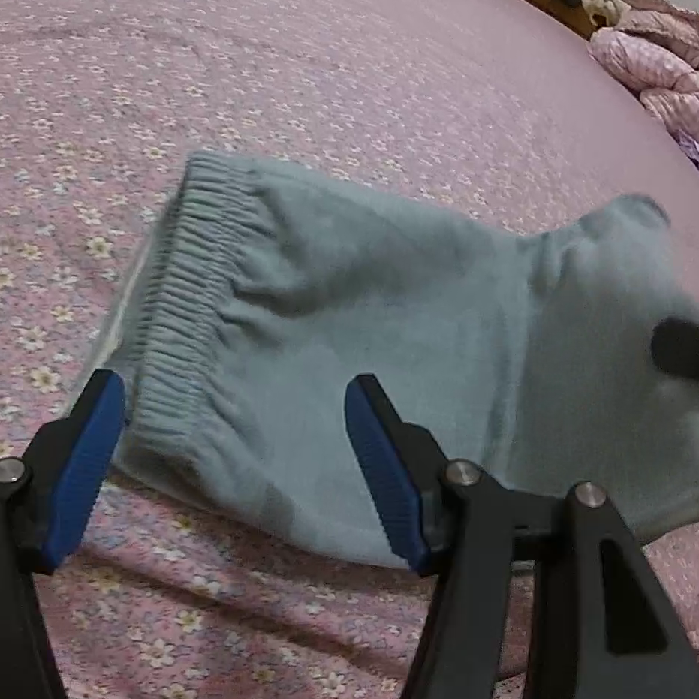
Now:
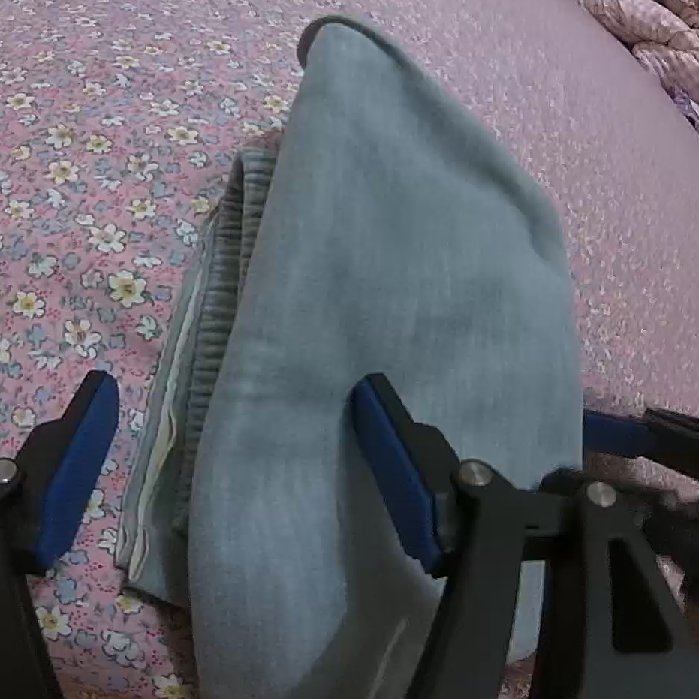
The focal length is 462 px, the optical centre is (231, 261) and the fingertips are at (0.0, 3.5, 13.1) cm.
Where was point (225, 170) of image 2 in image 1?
[181, 176]
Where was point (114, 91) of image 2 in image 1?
[110, 121]
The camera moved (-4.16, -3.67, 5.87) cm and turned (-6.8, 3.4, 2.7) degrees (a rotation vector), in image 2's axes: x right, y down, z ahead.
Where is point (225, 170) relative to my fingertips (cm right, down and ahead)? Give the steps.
Match in image 1: (181, 176)
Lens distortion: small
Without the rotation = (181, 176) rotated by (6.8, -3.4, -2.7) degrees = (146, 120)
Parallax in x = 146 - 225 = -79 px
Pixels from centre = 146 - 231 = -85 px
Depth = (focal length * move right - pixels from centre * move ahead) / parallax = (462 * (-4.16) - (-85) * 5.87) / (-79) = (-1921.92 - (-498.95)) / (-79) = -1422.97 / (-79) = 18.0 cm
Right of the camera = (x - centre x) * depth / focal length = (225 - 231) * 18.0 / 462 = -0.2 cm
Down from the camera = (y - centre y) * depth / focal length = (170 - 261) * 18.0 / 462 = -3.5 cm
From the fingertips = (right, down, depth) - fingertips = (-0.2, -3.5, 18.0) - (0.0, 3.5, 13.1) = (-0.2, -7.0, 4.9) cm
Would the fingertips close on that exact spot? no
